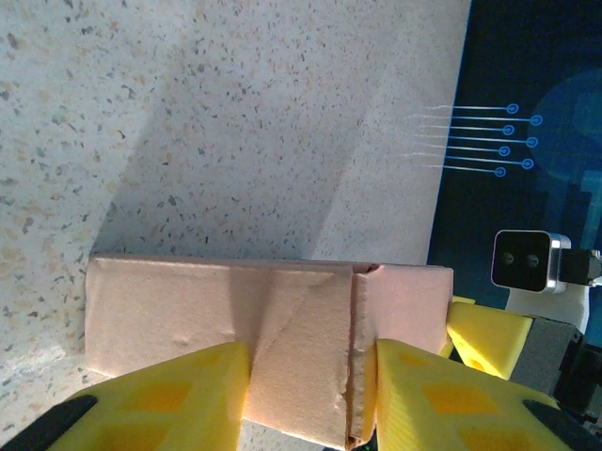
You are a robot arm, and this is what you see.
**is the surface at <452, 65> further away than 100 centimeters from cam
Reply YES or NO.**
NO

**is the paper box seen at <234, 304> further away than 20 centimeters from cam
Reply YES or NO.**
NO

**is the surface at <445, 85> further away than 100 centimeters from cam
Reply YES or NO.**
NO

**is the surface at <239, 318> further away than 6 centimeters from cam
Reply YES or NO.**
YES

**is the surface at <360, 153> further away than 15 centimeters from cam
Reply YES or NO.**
YES

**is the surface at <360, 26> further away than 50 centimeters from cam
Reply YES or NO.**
NO

